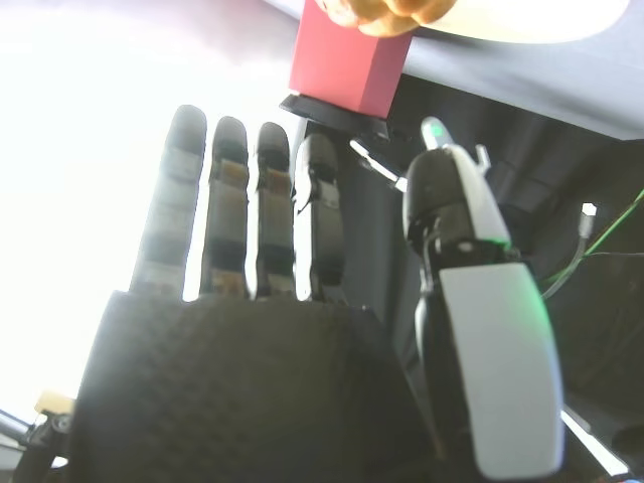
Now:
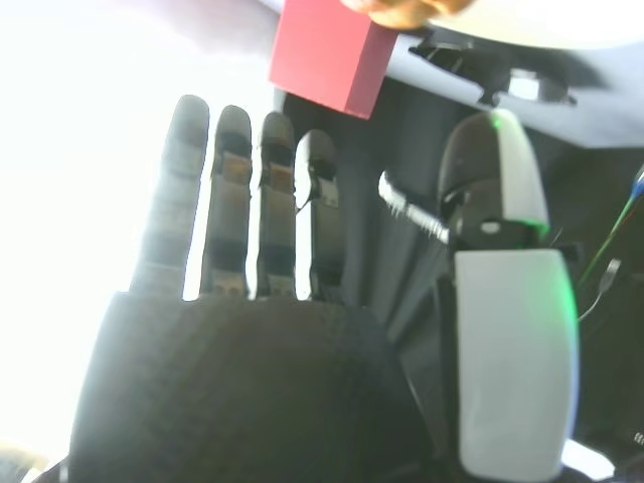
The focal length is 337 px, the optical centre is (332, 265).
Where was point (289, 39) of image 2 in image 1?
[307, 48]
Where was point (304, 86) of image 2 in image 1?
[321, 90]
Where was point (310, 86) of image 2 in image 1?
[326, 90]
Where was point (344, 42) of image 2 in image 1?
[357, 48]
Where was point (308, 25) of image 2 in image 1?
[324, 34]
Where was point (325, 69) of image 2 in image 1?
[340, 74]
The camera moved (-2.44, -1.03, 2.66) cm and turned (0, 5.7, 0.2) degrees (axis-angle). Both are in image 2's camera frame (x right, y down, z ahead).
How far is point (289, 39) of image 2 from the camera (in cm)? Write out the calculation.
In image 1: (307, 48)
Lens distortion: small
With the camera's turn undone = (307, 48) rotated by (0, -5.7, -0.2) degrees = (272, 45)
Shift in x = 272 − 289 = -17 px
Pixels from centre = 272 − 332 = -60 px
Depth = (focal length × move right − pixels from centre × move ahead) ÷ shift = (337 × (-2.44) − (-60) × 2.66) ÷ (-17) = (-822.28 − (-159.6)) ÷ (-17) = -662.68 ÷ (-17) = 39.0 cm
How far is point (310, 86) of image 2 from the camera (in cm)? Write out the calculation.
In image 1: (326, 90)
Lens distortion: small
With the camera's turn undone = (326, 90) rotated by (0, -5.7, -0.2) degrees = (292, 89)
Shift in x = 292 − 310 = -18 px
Pixels from centre = 292 − 332 = -40 px
Depth = (focal length × move right − pixels from centre × move ahead) ÷ shift = (337 × (-2.44) − (-40) × 2.66) ÷ (-18) = (-822.28 − (-106.4)) ÷ (-18) = -715.88 ÷ (-18) = 39.8 cm
